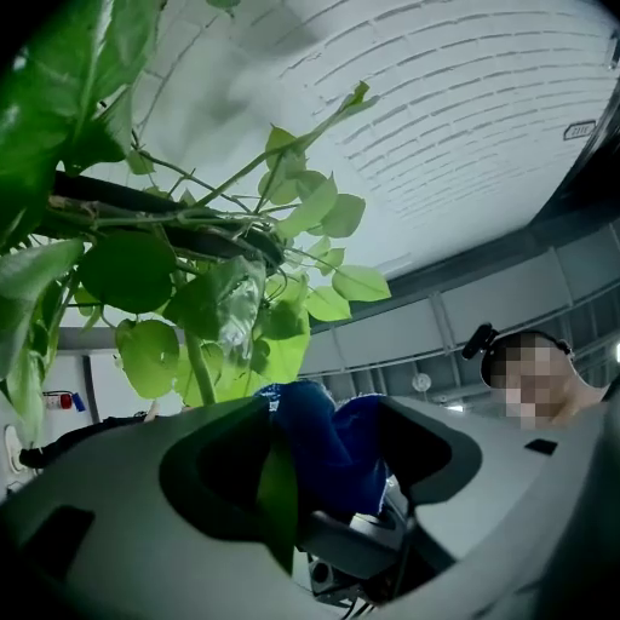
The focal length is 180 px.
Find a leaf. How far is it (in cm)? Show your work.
Location: (355, 282)
Edges: (332, 283), (386, 283)
Size in the image = 386 − 332 = 54 px
Actual size ≈ 14.6 cm
Distance from the camera = focal length × actual size / size in the image = 180 × 14.6 / 54 = 48.7 cm
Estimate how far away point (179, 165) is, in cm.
35.6
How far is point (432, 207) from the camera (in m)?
0.88
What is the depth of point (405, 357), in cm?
186.7
